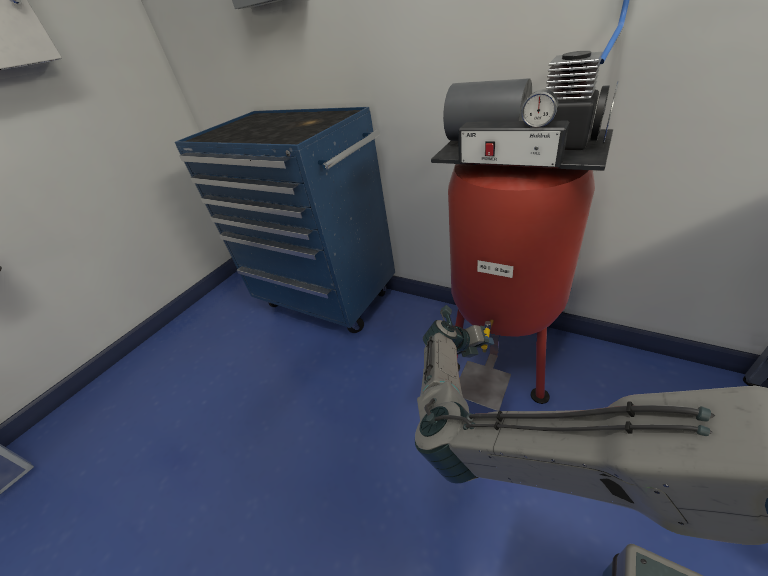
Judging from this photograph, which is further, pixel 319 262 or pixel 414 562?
pixel 319 262

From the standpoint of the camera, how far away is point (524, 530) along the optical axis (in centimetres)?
105.5

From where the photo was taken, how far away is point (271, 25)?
1426mm

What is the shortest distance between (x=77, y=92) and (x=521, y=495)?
2.386m

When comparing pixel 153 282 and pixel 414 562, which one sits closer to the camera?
pixel 414 562

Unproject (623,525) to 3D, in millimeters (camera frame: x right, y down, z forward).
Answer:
(702, 696, 1030)

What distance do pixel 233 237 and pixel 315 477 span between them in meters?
1.079

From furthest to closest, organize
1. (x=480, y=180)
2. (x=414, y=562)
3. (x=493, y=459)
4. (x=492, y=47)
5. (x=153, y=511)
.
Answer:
(x=153, y=511) → (x=492, y=47) → (x=414, y=562) → (x=480, y=180) → (x=493, y=459)

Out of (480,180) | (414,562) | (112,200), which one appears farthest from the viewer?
(112,200)

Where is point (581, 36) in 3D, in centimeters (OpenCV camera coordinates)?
(55.8, -71.0, 99.2)

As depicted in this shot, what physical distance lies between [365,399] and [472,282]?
72.3 centimetres

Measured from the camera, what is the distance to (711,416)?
298mm

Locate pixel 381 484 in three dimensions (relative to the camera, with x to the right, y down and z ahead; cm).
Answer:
(-0.9, 68.0, 121.6)

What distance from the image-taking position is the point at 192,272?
7.157ft

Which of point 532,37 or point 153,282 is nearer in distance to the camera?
point 532,37

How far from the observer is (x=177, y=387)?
1.696 m

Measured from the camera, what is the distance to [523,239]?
0.922m

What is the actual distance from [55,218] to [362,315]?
146.4cm

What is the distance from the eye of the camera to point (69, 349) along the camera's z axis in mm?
1713

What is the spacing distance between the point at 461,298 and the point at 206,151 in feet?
3.724

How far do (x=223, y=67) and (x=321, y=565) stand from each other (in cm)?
206.7

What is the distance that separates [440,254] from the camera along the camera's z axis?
1.720 m

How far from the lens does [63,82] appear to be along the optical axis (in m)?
1.498
